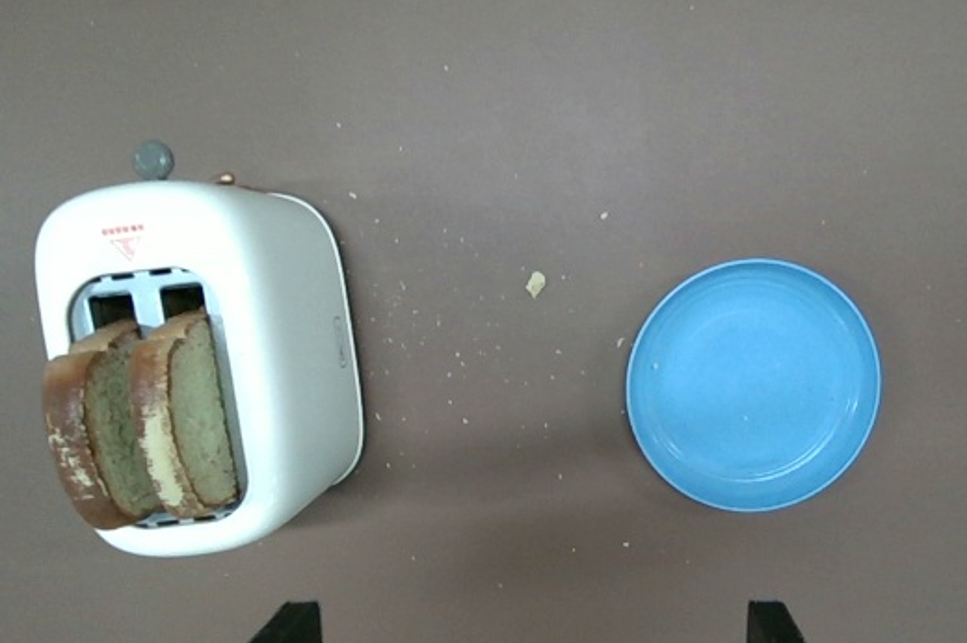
> Would the fingertips undershoot the level of the toaster were the gripper moved 160 millimeters forward along its axis? (Y/N)
Y
> Would a 310 millimeters advance of the gripper leave its fingertips short of the spot where they're even with the blue plate at 752,374? (Y/N)
Y
> Looking at this photo, which direction (right or left) should the gripper shift to avoid the blue plate at 752,374?
left
> Seen from the wrist camera, is moving the toaster toward the blue plate at 752,374 a move to the right or to the left?
right
> In this image, which way should the gripper move vertically to get closer to the toaster? Answer up or down.
up
> Moving the blue plate at 752,374 toward the toaster: up or down, as seen in the picture?
up
